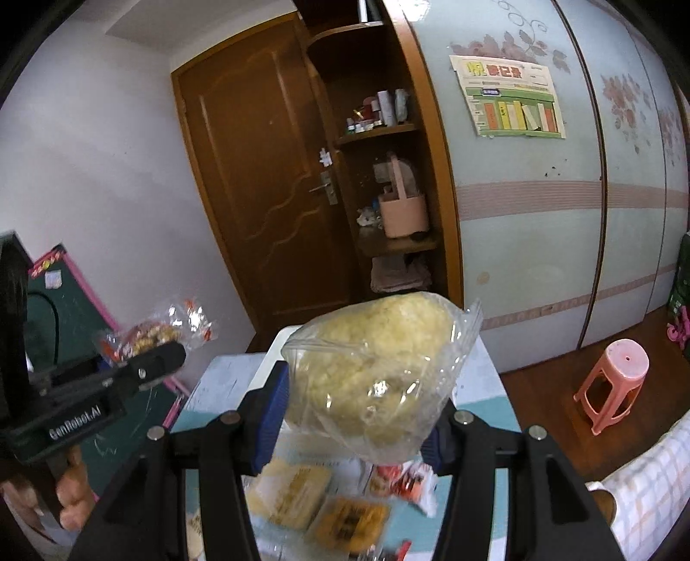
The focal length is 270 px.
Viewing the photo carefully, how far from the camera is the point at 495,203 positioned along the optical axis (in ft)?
2.421

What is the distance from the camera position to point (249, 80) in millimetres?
1050

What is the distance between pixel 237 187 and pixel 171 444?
1612mm

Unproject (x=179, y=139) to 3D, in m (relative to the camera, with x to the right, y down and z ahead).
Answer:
(-1.020, -0.962, 1.156)

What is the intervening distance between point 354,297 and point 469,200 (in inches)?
41.64

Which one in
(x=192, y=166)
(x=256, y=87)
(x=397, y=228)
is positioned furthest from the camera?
(x=192, y=166)

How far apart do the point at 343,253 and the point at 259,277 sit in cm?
58.5

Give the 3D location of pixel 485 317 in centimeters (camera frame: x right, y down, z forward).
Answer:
(56.5, 8.4, 95.9)

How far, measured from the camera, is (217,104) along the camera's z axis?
44.08 inches

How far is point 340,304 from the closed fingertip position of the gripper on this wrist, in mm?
1599

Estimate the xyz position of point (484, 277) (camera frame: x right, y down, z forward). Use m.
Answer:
(0.509, -0.073, 0.874)

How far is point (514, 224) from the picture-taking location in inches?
30.05

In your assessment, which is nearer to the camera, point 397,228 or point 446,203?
point 446,203

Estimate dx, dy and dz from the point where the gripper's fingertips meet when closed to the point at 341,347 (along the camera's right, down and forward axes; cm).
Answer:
(-0.3, -1.8, -3.4)

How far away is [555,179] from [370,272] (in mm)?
1153

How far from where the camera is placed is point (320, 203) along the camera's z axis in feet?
4.628

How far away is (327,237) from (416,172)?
2.418ft

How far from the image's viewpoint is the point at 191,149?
124.4 cm

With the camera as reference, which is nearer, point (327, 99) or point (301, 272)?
point (327, 99)

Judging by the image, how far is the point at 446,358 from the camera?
78 mm

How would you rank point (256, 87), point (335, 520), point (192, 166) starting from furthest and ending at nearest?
point (192, 166) > point (256, 87) > point (335, 520)

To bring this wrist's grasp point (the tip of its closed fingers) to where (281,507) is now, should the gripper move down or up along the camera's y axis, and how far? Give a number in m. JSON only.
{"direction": "down", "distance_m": 0.225}

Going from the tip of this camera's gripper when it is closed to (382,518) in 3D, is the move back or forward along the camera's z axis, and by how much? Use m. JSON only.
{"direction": "forward", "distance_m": 0.088}

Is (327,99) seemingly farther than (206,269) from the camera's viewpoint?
No

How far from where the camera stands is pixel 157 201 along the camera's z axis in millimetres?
1033

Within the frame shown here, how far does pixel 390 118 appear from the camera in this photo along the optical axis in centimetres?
80.7

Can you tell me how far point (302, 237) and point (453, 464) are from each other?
1.539 metres
